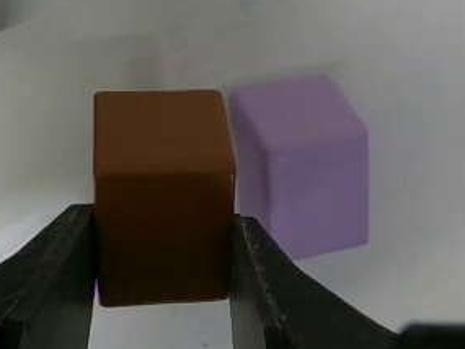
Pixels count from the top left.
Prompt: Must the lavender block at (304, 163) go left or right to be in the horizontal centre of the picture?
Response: left

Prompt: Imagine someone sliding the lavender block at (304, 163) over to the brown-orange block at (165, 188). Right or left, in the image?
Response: left

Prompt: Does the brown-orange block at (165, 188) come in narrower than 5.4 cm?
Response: yes

